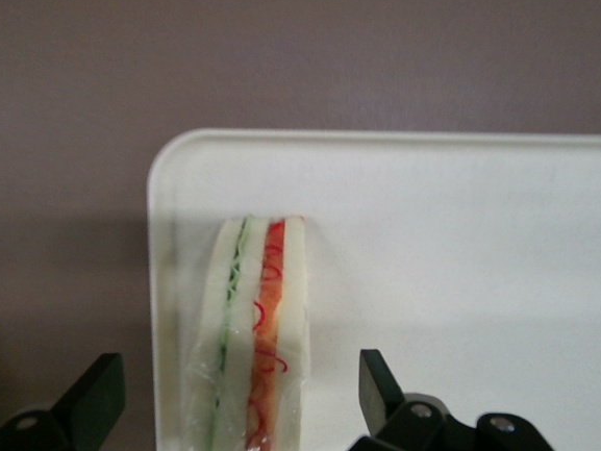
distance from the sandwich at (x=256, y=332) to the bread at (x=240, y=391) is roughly 2.4 centimetres
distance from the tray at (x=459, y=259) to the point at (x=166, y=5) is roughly 22.8 centimetres
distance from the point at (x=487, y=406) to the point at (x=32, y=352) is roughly 28.8 centimetres
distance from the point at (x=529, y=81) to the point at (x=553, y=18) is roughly 3.8 centimetres
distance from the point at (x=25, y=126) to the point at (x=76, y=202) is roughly 5.3 centimetres
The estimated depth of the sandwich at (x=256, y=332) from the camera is 17.3 centimetres.
